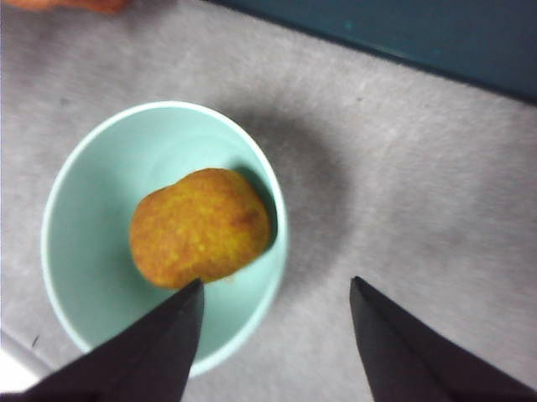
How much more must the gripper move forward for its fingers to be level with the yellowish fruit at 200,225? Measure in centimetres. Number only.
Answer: 5.1
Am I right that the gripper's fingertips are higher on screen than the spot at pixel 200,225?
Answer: no
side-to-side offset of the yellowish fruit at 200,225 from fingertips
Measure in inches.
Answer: 1.4 to the left
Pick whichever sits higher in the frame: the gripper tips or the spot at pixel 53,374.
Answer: the gripper tips
